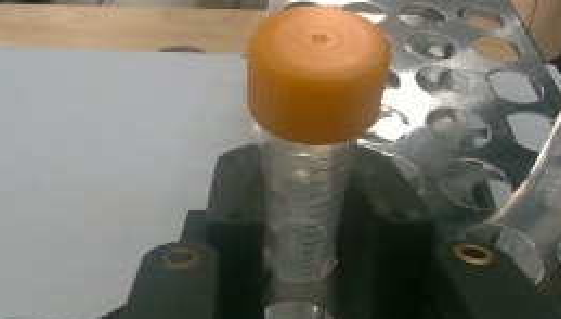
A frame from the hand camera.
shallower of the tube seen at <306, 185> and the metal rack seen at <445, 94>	The tube
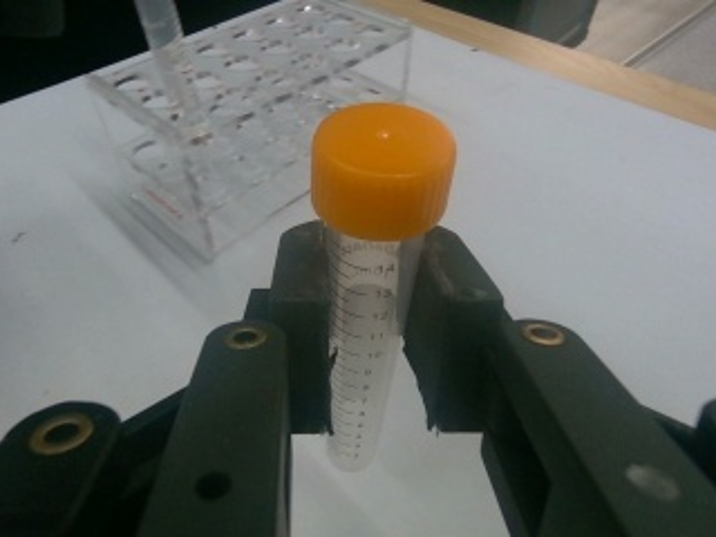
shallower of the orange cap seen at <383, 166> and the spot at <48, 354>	The orange cap seen at <383, 166>
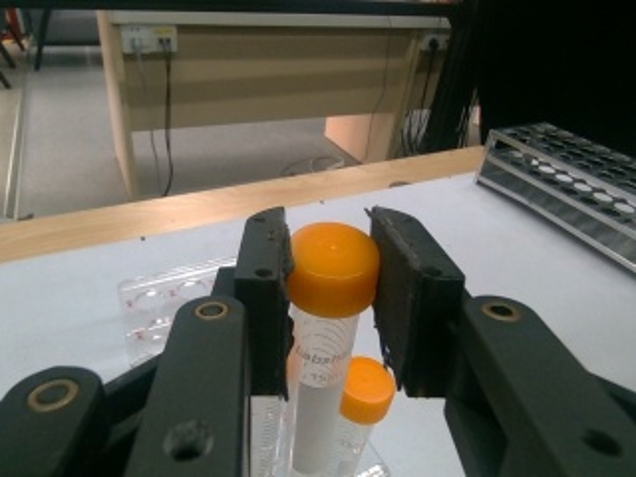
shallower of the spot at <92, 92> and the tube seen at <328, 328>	The tube seen at <328, 328>
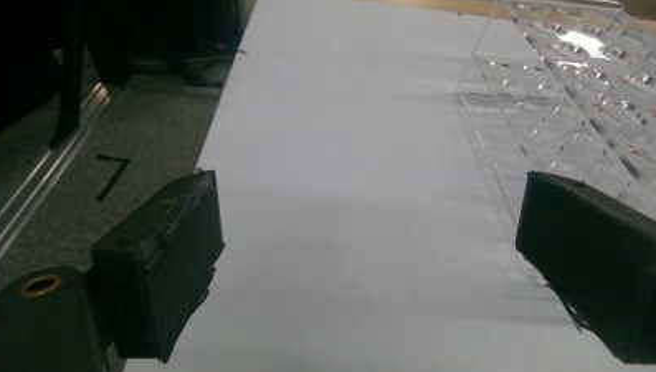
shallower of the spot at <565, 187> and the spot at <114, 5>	The spot at <565, 187>
